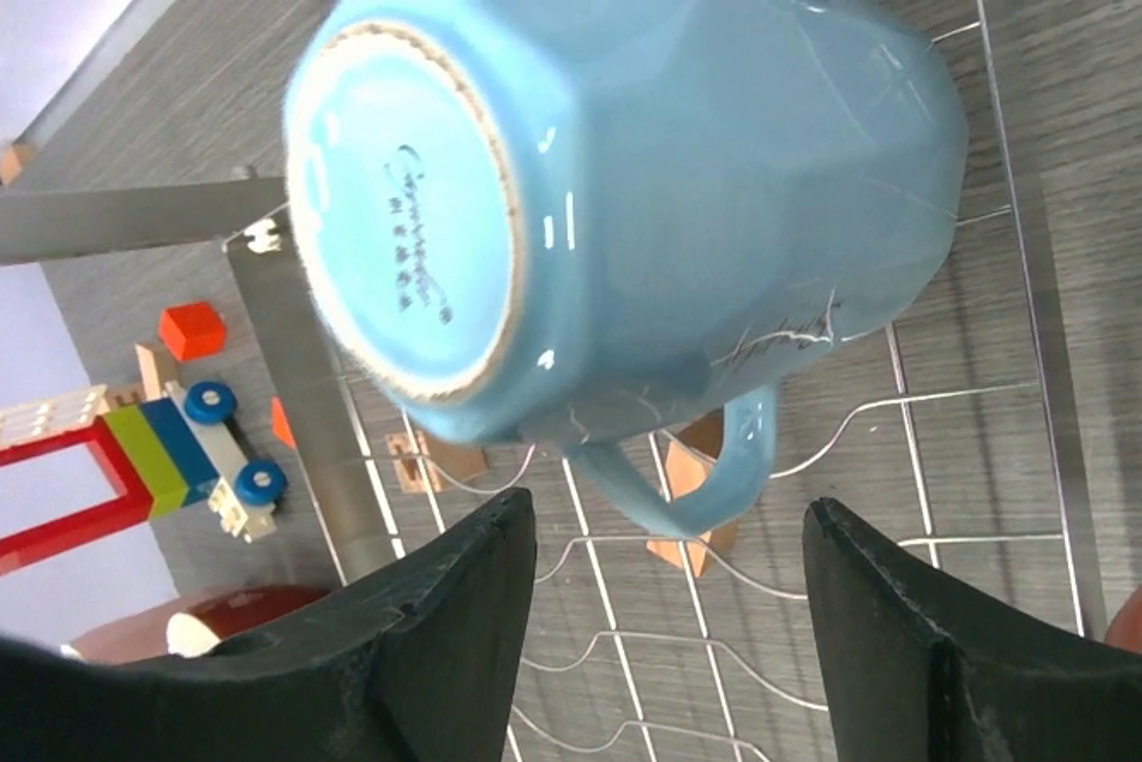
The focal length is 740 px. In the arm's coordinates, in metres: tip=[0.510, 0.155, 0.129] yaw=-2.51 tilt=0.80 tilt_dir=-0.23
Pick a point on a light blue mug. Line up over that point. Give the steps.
Light blue mug: at (623, 189)
Going straight down, the gripper lands at: (730, 473)
Error right in the picture ≈ 0.023 m (as if seen from straight overhead; perspective puts the point's pixel left of the landing spot)
Error up in the picture ≈ 0.061 m
Picture right, in the arm's axes = (cos(yaw), sin(yaw)) = (cos(-2.51), sin(-2.51)) = (-0.807, -0.590)
Picture up, in the arm's axes = (-sin(yaw), cos(yaw)) = (0.590, -0.807)
Move = error right × picture right + error up × picture up = 0.023 × (-0.807, -0.590) + 0.061 × (0.590, -0.807) = (0.017, -0.063) m
New position = tip + move = (0.510, 0.155) + (0.017, -0.063) = (0.527, 0.092) m
Distance to move = √(0.017² + (-0.063)²) = 0.065 m
Already lined up (within 0.02 m)? 0.065 ≥ 0.02, so no
